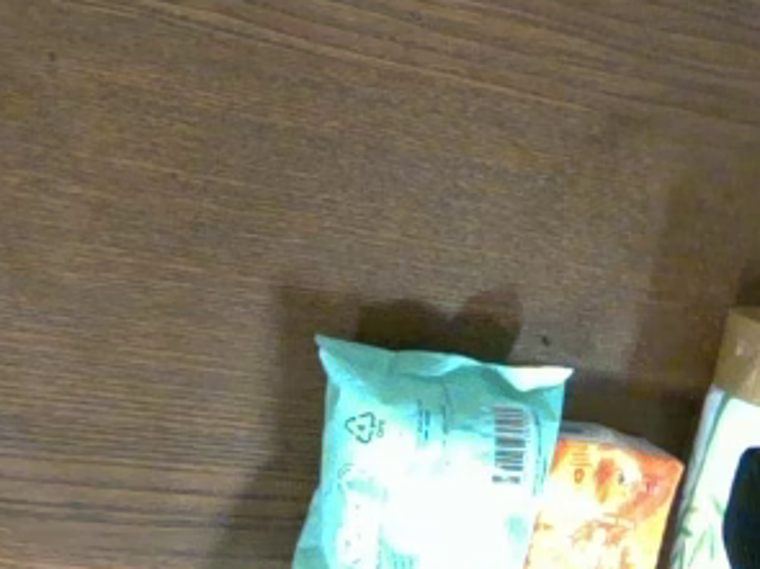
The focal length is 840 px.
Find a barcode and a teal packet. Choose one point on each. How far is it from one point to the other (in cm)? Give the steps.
Barcode: at (513, 431), depth: about 25.5 cm
Teal packet: at (439, 426), depth: about 25.1 cm
Gap in the image plane: about 2.3 cm
Depth gap = 25.5 - 25.1 = 0.4 cm
Straight-line distance = sqrt(gap in the image plane^2 + depth gap^2) = sqrt(2.3^2 + 0.4^2) = 2.3 cm
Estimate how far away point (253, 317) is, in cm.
27.2
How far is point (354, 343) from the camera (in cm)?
26.4
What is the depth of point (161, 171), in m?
0.264
